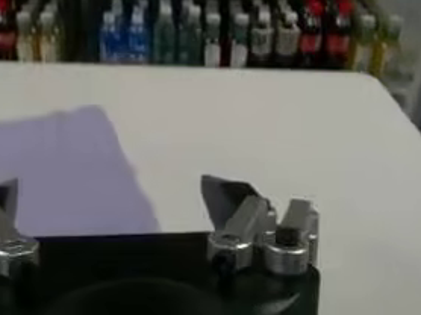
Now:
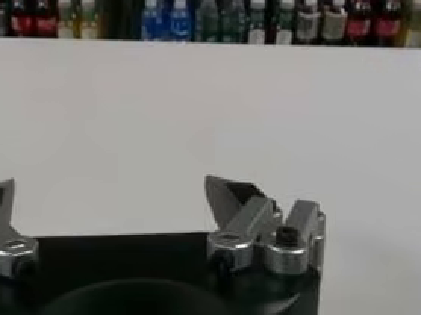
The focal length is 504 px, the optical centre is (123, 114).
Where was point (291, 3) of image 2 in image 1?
[246, 19]
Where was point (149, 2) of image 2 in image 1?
[107, 17]
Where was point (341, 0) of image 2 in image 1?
[294, 17]
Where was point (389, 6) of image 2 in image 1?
[339, 23]
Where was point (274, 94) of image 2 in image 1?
[199, 118]
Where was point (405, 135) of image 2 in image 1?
[316, 159]
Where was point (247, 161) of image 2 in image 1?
[163, 186]
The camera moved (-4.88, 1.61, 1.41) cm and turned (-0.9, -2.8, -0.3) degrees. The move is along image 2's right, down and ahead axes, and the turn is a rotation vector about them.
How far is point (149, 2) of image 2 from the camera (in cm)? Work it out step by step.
In image 1: (107, 17)
Lens distortion: small
Corrected for the turn = (107, 17) rotated by (0.9, 2.8, 0.3) degrees = (132, 9)
Shift in x = 132 - 149 = -17 px
Pixels from centre = 132 - 123 = 9 px
Depth = (focal length * move right - pixels from centre * move ahead) / shift = (504 * (-4.88) - 9 * 1.41) / (-17) = (-2459.52 - 12.69) / (-17) = -2472.21 / (-17) = 145.4 cm
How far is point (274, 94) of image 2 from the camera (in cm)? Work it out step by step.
In image 1: (199, 118)
Lens distortion: small
Corrected for the turn = (199, 118) rotated by (0.9, 2.8, 0.3) degrees = (224, 111)
Shift in x = 224 - 274 = -50 px
Pixels from centre = 224 - 123 = 101 px
Depth = (focal length * move right - pixels from centre * move ahead) / shift = (504 * (-4.88) - 101 * 1.41) / (-50) = (-2459.52 - 142.41) / (-50) = -2601.93 / (-50) = 52.0 cm
